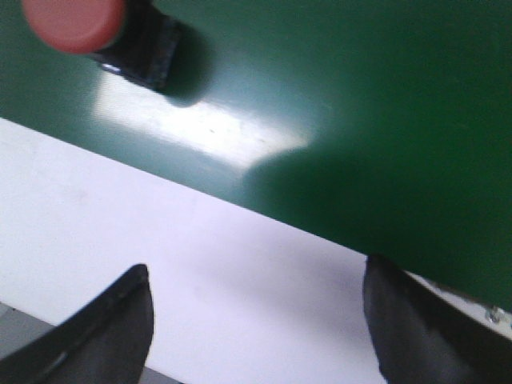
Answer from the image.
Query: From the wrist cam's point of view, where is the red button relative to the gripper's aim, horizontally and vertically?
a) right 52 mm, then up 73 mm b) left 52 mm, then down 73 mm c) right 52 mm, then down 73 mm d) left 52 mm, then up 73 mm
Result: d) left 52 mm, then up 73 mm
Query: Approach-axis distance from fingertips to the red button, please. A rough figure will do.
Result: 17 mm.
